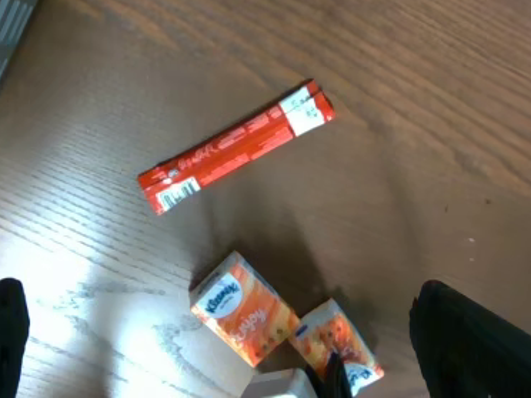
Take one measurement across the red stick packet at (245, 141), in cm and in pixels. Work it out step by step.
Real span ≈ 15.7 cm
Opposite edges: (147, 196), (325, 97)
Apparent span = √((325 − 147)² + (196 − 97)²) = 204 px
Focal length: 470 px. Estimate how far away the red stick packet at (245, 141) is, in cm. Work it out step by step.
Distance from the camera = focal length × real span ÷ apparent span = 470 × 15.7 ÷ 204 = 36.2 cm
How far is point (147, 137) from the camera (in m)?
0.357
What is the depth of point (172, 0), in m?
0.343
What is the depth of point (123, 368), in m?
0.384
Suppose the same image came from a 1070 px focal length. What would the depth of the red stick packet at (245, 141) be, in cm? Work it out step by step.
Distance from the camera = focal length × real span ÷ apparent span = 1070 × 15.7 ÷ 204 = 82.3 cm
